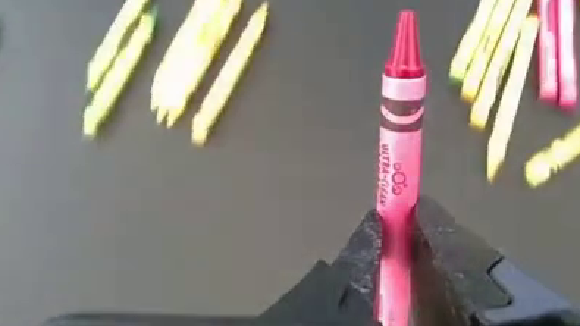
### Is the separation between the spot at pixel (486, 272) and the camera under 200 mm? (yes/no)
Yes.

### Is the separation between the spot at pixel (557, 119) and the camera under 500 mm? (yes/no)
Yes.

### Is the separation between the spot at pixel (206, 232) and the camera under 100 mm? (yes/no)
No.

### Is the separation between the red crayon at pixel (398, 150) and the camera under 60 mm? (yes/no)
No.

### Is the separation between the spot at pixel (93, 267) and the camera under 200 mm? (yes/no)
No.

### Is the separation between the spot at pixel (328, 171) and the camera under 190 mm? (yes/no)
No.

